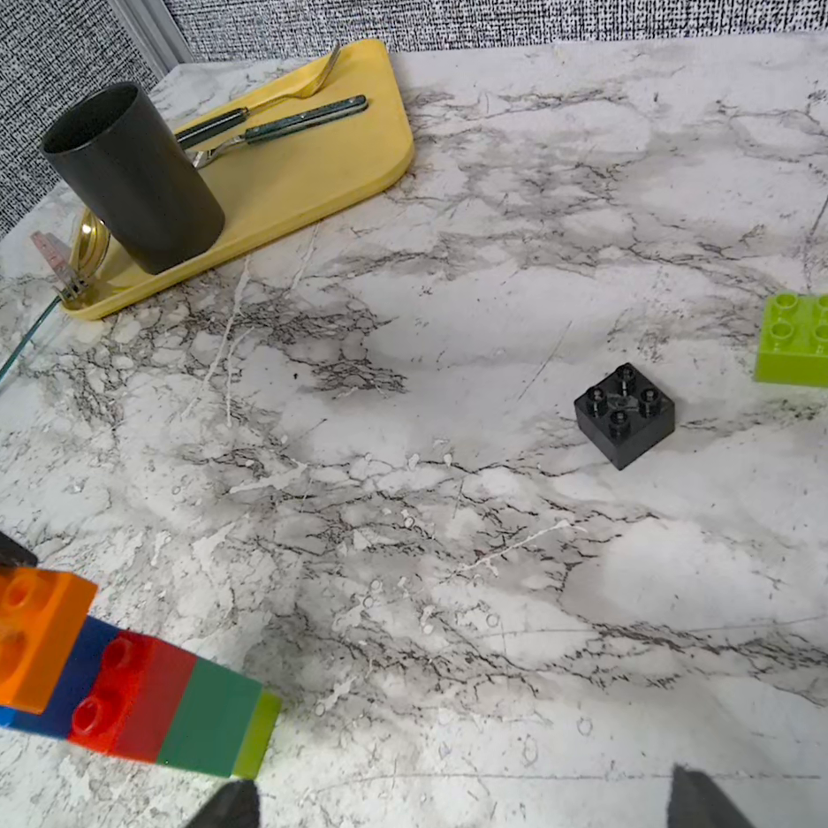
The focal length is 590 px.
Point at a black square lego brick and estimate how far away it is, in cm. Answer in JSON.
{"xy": [624, 414], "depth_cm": 25.9}
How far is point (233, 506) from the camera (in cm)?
33.1
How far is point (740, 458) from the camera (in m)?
0.256
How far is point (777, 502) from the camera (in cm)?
24.2
